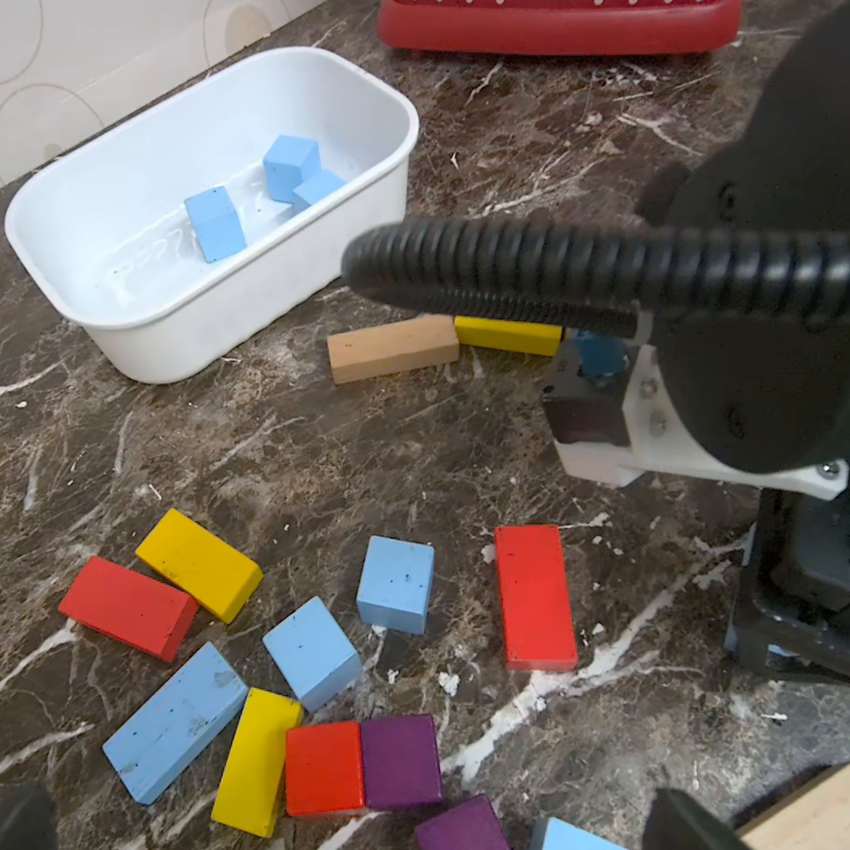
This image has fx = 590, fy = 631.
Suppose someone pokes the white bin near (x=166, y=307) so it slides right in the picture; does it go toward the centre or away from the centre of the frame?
toward the centre
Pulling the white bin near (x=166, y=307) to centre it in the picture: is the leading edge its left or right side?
right
